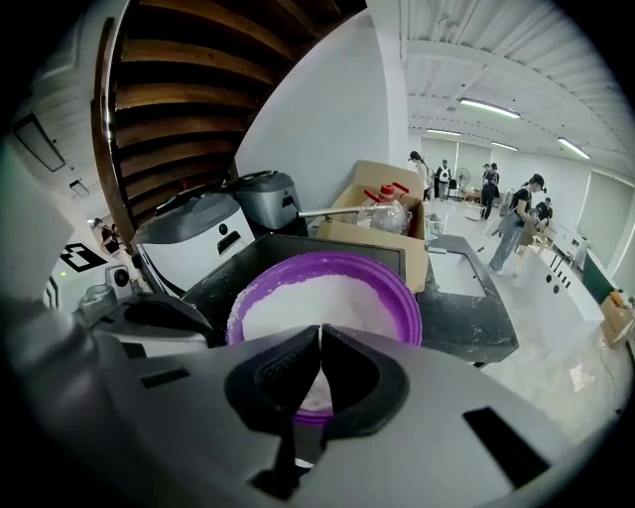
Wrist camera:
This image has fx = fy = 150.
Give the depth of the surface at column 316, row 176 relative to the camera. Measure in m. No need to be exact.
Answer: 1.31
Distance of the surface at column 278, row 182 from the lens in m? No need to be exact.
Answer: 1.07
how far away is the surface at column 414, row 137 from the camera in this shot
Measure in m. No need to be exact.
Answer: 3.50
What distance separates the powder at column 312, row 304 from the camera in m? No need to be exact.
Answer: 0.18
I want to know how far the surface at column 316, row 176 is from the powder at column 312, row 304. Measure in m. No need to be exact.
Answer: 1.37
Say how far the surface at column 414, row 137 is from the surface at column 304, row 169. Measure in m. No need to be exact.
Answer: 4.64
